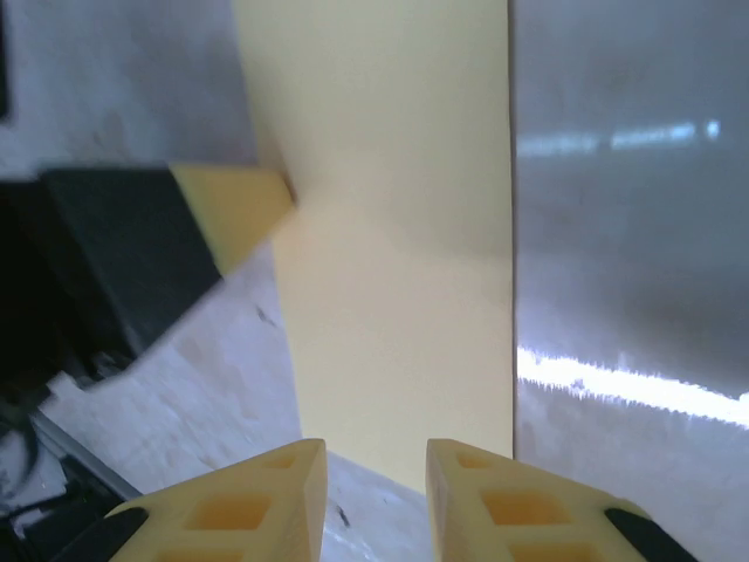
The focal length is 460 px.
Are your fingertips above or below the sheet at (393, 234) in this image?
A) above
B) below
B
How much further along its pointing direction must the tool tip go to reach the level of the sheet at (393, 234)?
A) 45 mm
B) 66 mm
B
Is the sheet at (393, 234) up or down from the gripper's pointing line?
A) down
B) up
B
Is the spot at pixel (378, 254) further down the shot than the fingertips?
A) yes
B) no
B
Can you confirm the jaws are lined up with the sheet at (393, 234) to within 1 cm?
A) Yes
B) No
B
